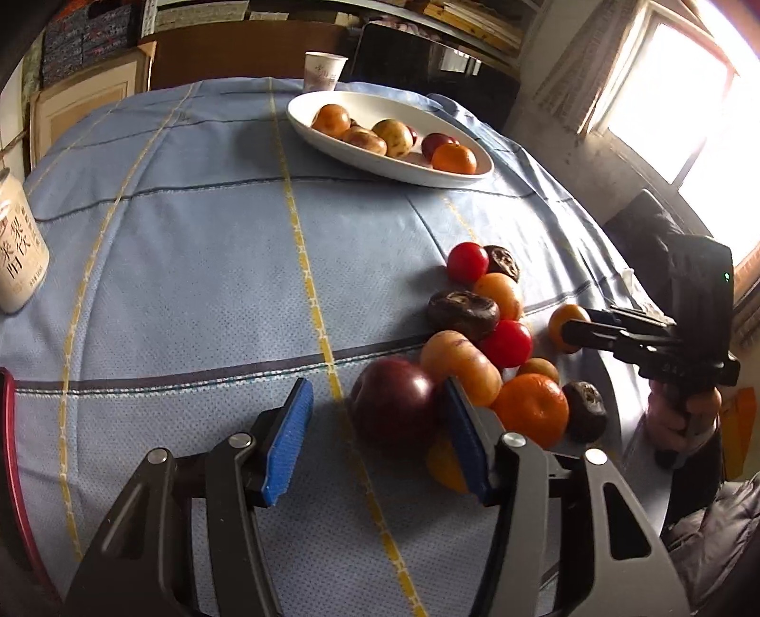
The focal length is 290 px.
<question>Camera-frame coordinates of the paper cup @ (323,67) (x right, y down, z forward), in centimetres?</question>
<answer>(-8.6, -40.2, 34.7)</answer>
